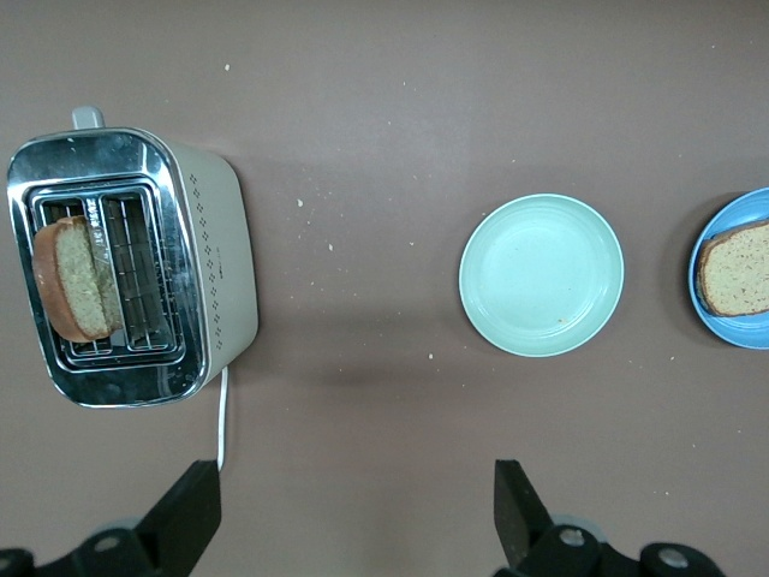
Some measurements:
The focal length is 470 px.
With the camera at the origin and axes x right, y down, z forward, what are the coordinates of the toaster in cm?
(-19.5, -7.9, 39.4)

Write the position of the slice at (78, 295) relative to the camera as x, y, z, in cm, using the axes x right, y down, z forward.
(-25.4, 0.1, 37.8)

